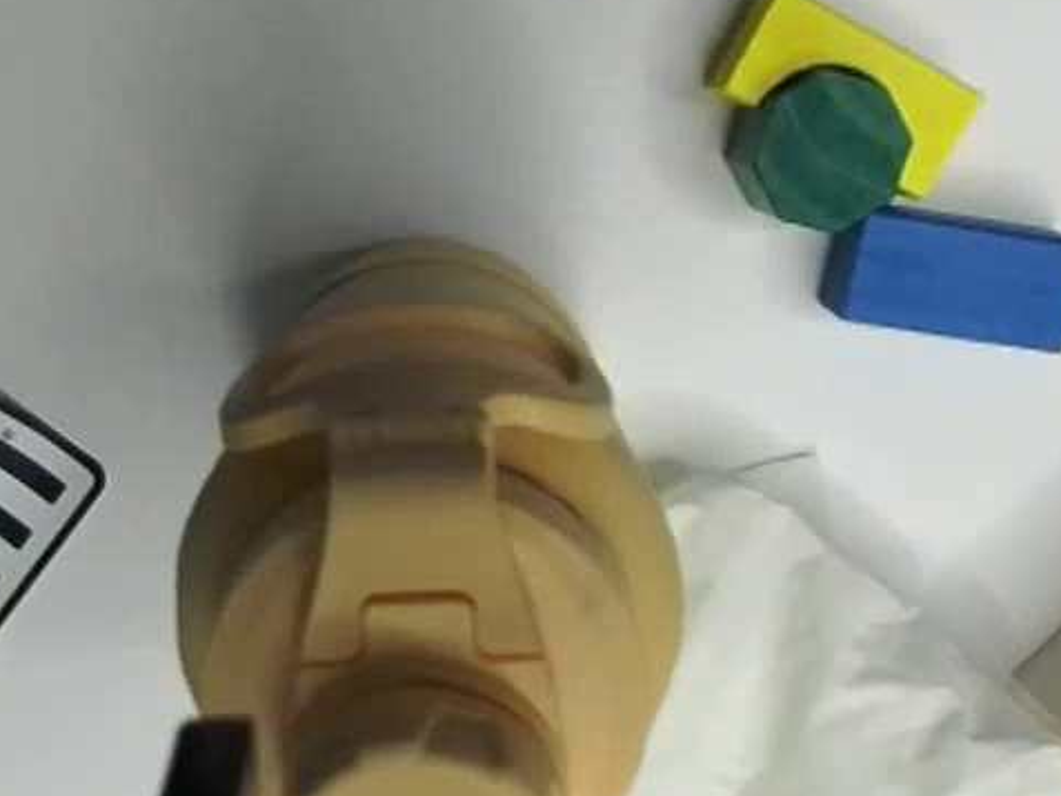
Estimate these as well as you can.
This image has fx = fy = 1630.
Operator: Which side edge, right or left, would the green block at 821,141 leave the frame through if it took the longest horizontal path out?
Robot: left
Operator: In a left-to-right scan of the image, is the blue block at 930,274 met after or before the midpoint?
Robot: after
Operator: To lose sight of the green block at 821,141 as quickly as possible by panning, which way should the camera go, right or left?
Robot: left
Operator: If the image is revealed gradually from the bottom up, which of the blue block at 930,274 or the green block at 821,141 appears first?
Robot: the blue block
